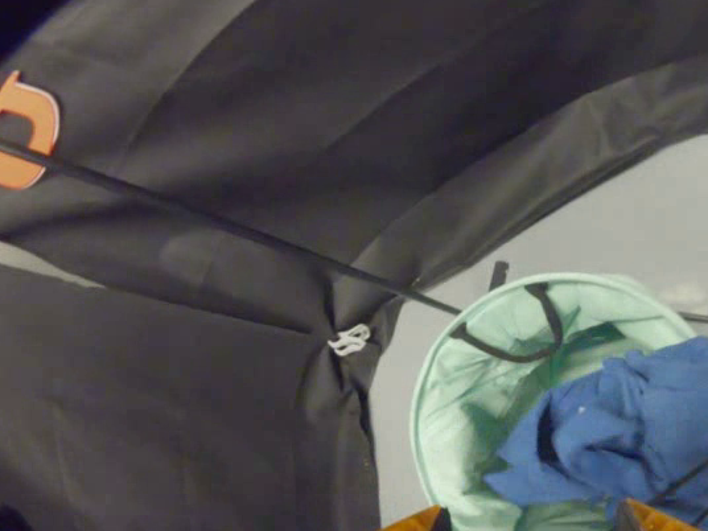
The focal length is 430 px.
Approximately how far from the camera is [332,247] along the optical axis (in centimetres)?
107.3

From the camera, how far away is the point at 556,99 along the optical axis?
702mm

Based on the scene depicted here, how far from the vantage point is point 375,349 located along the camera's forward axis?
123.0 cm

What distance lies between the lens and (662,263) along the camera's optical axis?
62.8 centimetres

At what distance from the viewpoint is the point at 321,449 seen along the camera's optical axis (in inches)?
44.30

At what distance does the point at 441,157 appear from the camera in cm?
84.2

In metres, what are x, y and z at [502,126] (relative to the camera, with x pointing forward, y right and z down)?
(0.768, 0.263, -0.323)

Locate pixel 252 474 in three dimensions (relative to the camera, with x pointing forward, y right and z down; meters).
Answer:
(1.001, -0.324, 0.590)

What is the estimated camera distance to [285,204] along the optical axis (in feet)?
2.942

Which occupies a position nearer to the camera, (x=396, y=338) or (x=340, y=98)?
(x=340, y=98)

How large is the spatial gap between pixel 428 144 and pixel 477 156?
0.121 meters

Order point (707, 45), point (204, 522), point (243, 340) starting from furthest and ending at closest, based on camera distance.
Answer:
point (243, 340), point (204, 522), point (707, 45)

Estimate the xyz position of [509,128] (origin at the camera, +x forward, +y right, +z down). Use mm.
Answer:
(778, 281, -323)

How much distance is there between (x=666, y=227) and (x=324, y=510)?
118.9 centimetres

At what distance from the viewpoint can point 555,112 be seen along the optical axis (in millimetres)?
736

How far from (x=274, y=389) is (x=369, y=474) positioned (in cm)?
37.8

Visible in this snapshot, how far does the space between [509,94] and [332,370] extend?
0.963 meters

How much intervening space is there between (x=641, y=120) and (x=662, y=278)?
0.378 meters

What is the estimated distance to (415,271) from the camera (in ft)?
3.582

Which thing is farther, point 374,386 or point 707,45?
point 374,386

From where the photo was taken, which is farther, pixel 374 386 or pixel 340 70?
pixel 374 386

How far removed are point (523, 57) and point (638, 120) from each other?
0.966 ft

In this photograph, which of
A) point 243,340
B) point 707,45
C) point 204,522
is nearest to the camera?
point 707,45
